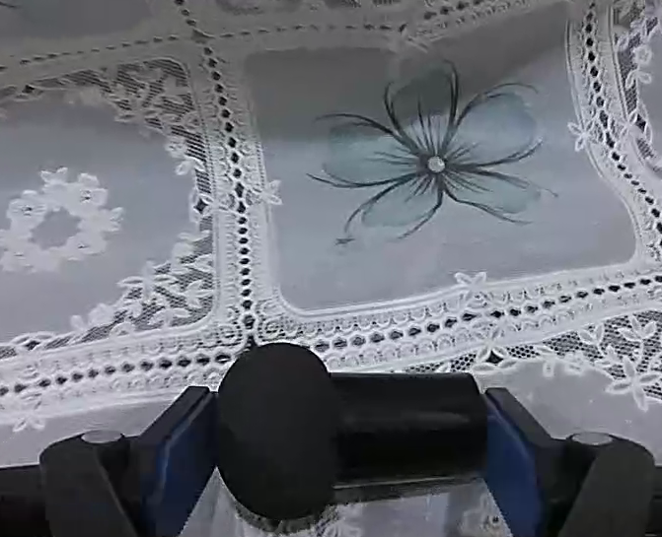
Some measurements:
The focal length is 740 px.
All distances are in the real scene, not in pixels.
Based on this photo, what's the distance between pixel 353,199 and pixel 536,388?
81 millimeters

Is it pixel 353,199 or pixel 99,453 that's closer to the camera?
pixel 99,453

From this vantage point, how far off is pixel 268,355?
146 millimeters

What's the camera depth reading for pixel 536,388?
183 millimeters

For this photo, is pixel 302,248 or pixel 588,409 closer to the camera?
pixel 588,409

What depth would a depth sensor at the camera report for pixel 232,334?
196 millimeters

